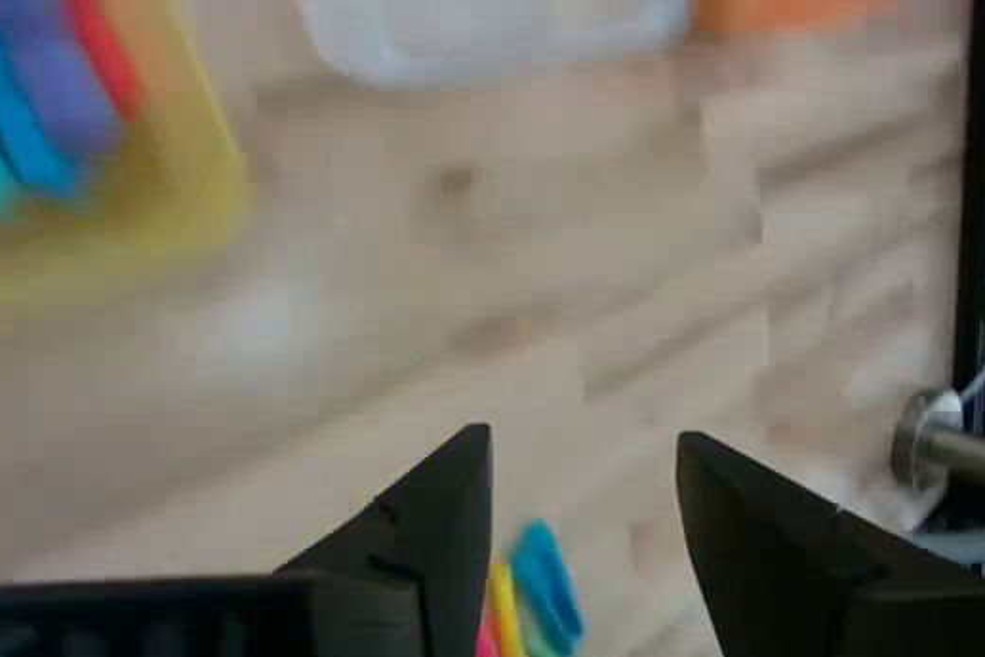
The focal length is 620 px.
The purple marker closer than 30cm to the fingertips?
Yes
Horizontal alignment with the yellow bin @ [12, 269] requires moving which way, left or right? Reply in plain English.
left
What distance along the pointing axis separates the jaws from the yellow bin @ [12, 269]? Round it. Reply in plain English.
That'd be 8cm.
